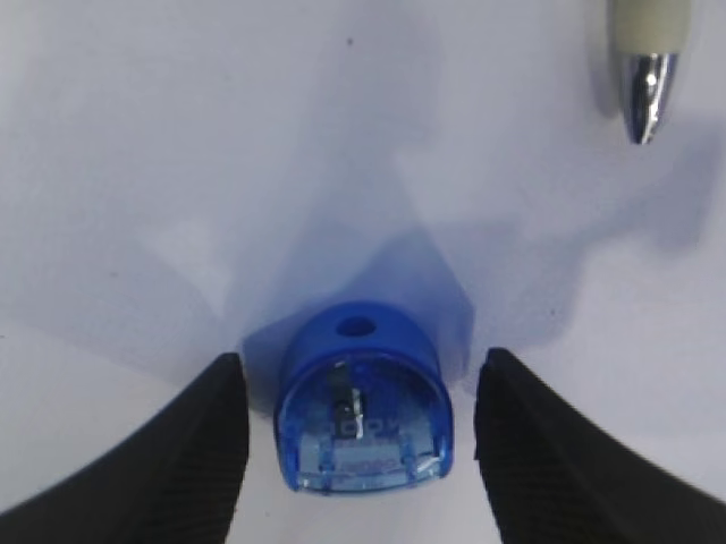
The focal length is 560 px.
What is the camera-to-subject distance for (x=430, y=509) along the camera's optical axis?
144 millimetres

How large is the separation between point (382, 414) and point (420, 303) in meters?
0.03

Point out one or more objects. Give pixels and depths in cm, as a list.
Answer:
- blue pencil sharpener [363, 402]: 10.8 cm

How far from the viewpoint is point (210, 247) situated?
0.369 ft

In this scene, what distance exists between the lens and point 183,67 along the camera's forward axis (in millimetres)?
99

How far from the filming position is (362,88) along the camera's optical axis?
3.99 inches

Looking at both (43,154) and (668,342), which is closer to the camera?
(43,154)

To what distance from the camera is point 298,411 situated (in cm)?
10.9

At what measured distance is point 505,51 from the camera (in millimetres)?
100

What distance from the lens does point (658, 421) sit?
13.5 cm

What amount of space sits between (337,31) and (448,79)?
22mm

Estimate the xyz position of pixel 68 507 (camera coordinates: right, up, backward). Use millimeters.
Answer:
(-35, -31, -67)

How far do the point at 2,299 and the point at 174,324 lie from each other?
0.113 ft

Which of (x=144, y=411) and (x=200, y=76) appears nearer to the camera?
(x=200, y=76)

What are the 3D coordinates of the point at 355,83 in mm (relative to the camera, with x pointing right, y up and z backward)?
(-2, 30, -101)

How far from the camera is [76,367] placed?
0.403 feet

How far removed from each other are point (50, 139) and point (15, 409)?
2.54 inches
